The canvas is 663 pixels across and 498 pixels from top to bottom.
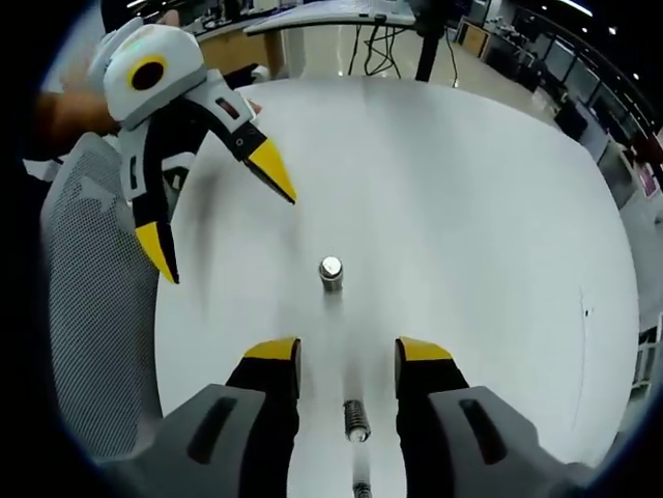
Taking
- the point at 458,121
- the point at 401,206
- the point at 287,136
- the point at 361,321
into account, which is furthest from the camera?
the point at 458,121

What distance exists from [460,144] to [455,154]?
0.097 ft

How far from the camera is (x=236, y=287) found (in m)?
0.184

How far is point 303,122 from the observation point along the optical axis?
0.272m

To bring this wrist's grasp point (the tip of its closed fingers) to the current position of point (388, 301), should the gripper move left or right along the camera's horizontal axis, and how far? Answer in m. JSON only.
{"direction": "right", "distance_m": 0.038}

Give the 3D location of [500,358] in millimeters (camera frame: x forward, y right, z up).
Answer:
(155, 161, -113)

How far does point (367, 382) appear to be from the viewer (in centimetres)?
15.4

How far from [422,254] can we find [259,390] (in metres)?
0.177

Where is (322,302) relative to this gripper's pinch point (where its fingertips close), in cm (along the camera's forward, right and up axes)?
(5.5, -1.9, 1.4)

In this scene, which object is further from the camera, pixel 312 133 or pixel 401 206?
pixel 312 133

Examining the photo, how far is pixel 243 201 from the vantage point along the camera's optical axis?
22.0 cm

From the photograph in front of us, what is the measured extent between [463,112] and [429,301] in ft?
1.153

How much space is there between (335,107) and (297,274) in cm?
25.7

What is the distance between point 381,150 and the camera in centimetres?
24.9

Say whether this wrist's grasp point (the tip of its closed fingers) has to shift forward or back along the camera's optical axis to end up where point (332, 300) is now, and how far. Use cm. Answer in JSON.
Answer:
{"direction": "forward", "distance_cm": 5.6}

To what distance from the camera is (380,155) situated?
0.246 metres

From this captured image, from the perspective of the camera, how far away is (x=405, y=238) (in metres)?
0.204

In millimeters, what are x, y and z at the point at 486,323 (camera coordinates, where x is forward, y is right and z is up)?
(170, 142, -75)

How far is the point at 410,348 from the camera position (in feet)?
0.305

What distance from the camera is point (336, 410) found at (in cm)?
14.4

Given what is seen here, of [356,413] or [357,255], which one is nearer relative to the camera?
[356,413]

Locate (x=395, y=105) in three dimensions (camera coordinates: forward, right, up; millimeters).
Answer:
(295, 88, 226)

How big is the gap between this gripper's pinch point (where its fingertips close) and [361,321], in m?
0.051

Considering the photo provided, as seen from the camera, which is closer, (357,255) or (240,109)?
(240,109)

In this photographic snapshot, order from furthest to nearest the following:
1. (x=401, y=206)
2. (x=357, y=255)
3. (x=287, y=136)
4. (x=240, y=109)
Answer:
(x=287, y=136), (x=401, y=206), (x=357, y=255), (x=240, y=109)

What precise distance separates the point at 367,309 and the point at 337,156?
17.4 centimetres

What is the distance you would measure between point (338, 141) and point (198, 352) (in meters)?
0.283
